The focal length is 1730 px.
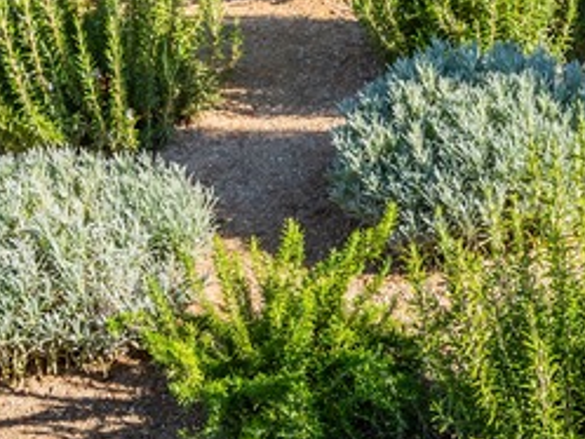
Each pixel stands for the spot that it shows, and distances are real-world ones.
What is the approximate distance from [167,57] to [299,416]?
259 cm

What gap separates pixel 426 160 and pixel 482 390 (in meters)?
1.76

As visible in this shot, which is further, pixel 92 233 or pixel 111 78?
pixel 111 78

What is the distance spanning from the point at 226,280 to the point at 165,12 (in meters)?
1.94

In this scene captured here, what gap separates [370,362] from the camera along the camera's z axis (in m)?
5.24

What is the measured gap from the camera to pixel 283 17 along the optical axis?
855 cm

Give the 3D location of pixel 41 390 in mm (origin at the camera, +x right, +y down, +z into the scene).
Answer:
(-844, 579, 5898)

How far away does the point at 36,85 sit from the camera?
7242 mm

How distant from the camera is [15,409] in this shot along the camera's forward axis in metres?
5.78

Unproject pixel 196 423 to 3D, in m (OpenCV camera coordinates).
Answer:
(-0.31, 0.65, 5.56)

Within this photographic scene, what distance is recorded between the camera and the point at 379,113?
658 centimetres

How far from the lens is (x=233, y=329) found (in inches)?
216

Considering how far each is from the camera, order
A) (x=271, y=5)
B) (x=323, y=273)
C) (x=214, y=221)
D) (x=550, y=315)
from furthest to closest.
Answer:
1. (x=271, y=5)
2. (x=214, y=221)
3. (x=323, y=273)
4. (x=550, y=315)

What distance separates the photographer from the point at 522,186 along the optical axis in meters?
6.12

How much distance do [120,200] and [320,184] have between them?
1117mm

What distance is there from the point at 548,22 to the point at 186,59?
1.56 metres

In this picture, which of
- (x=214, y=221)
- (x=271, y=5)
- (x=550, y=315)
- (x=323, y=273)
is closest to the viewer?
(x=550, y=315)

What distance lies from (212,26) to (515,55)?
144cm

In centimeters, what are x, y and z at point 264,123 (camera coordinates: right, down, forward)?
(-12, -42, 755)

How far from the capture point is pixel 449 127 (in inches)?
250

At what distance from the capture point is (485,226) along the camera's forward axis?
20.5 feet

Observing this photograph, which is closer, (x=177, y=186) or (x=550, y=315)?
(x=550, y=315)

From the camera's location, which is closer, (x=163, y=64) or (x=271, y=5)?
(x=163, y=64)
